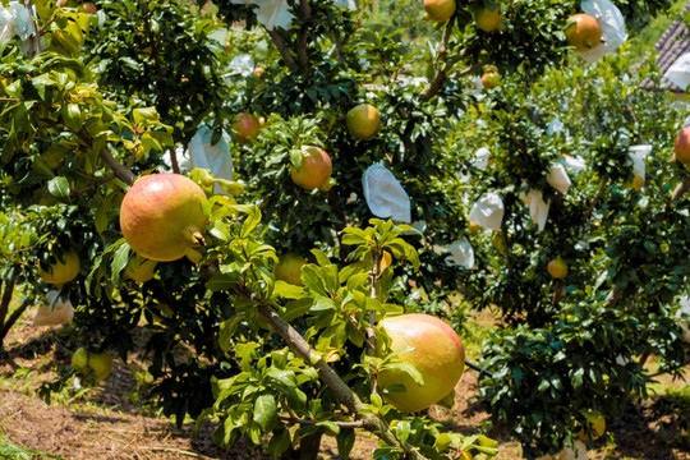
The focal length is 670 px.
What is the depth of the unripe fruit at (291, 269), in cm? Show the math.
Edges: (273, 270), (301, 275)
Real size: about 10.5 cm
Apparent size = sqrt((301 - 273)^2 + (275 - 270)^2) = 28 px
Distance from the camera = focal length * real size / apparent size = 670 * 10.5 / 28 = 251.2 cm
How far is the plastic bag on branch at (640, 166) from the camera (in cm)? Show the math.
Edges: (650, 145), (642, 182)
Real size: about 21.4 cm
Apparent size = sqrt((650 - 642)^2 + (182 - 145)^2) = 38 px
Distance from the camera = focal length * real size / apparent size = 670 * 21.4 / 38 = 377.3 cm
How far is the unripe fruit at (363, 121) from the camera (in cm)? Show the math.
Edges: (363, 103), (363, 140)
Real size: about 15.8 cm
Apparent size = 140 - 103 = 37 px
Distance from the camera = focal length * real size / apparent size = 670 * 15.8 / 37 = 286.1 cm
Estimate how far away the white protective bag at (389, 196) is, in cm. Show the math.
Edges: (369, 165), (408, 223)
Real size: about 28.8 cm
Apparent size = sqrt((408 - 369)^2 + (223 - 165)^2) = 70 px
Distance from the camera = focal length * real size / apparent size = 670 * 28.8 / 70 = 275.7 cm
